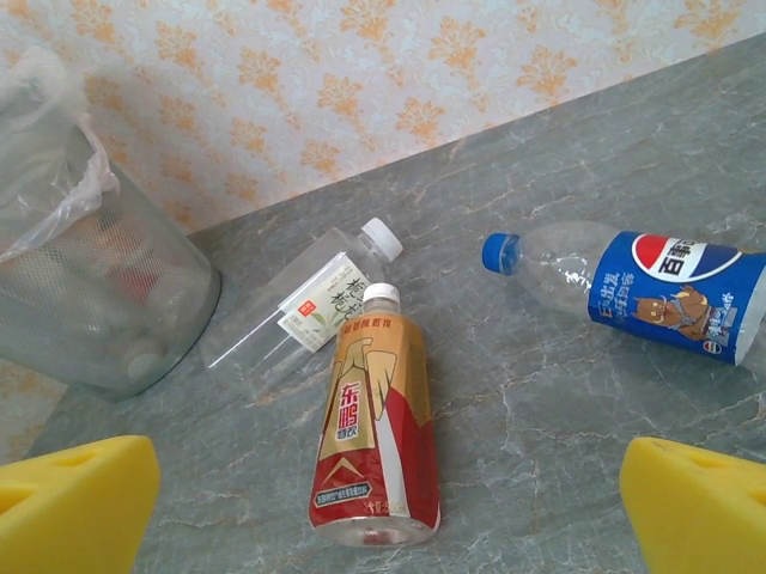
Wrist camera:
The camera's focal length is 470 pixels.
Input: If this photo were printed on clear film and viewed from the back, would the blue-labelled bottle at (646, 287) be on the right or left of the red-and-gold bottle at (372, 431)?
Output: Left
Input: If I drag the blue-labelled bottle at (646, 287) straight away from the red-and-gold bottle at (372, 431), which way does it move in the image, right or left?
Output: Right
